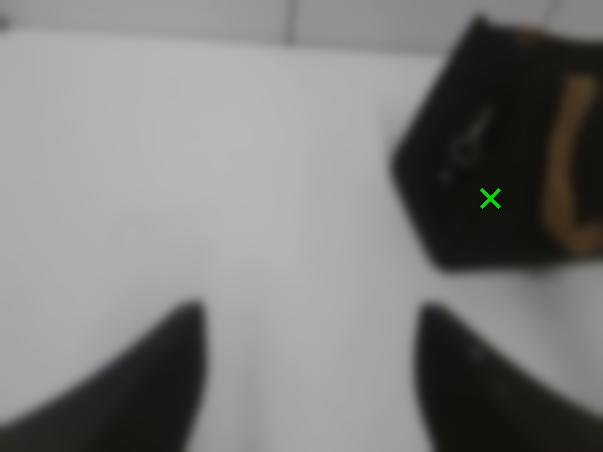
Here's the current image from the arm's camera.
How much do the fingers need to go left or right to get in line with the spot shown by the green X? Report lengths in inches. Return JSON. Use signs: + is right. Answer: {"right_in": 5.4}
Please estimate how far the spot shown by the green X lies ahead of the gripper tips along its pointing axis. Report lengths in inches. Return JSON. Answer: {"value_in": 9.3}
